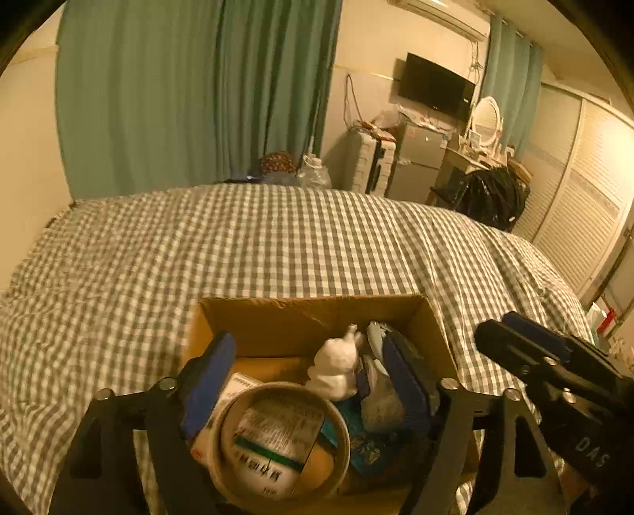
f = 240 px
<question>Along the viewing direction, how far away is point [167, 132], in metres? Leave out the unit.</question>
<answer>0.971</answer>
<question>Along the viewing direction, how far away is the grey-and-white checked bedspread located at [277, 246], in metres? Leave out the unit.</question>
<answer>0.382</answer>
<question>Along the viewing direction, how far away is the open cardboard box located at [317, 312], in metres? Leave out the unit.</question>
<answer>0.219</answer>
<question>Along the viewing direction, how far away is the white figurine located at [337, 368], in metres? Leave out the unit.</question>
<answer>0.216</answer>
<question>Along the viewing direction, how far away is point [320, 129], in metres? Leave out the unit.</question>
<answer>1.820</answer>
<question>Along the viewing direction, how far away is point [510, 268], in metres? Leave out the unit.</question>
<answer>0.427</answer>
